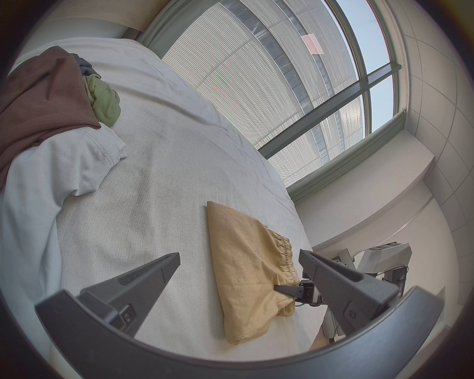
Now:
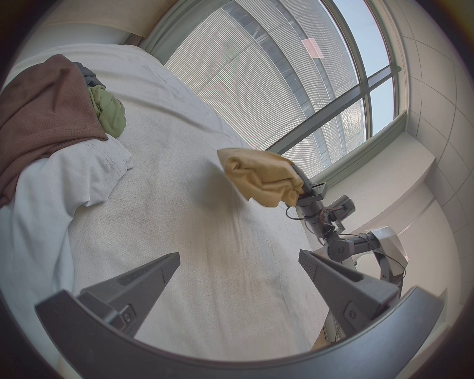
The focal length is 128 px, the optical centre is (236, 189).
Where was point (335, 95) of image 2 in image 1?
[335, 91]
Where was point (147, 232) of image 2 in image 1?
[139, 224]
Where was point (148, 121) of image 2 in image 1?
[144, 111]
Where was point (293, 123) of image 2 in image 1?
[291, 119]
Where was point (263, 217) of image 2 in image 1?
[262, 211]
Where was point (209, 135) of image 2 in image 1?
[207, 128]
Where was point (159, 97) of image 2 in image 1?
[155, 89]
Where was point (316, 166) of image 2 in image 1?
[314, 163]
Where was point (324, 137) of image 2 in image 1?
[322, 134]
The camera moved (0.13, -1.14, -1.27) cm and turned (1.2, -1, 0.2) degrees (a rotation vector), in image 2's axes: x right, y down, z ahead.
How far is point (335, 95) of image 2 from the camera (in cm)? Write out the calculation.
Same point in image 1: (335, 91)
Lens distortion: too large to triangulate
Depth ≈ 97.1 cm
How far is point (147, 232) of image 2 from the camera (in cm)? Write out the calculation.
Same point in image 1: (139, 224)
Lens distortion: too large to triangulate
Depth ≈ 15.6 cm
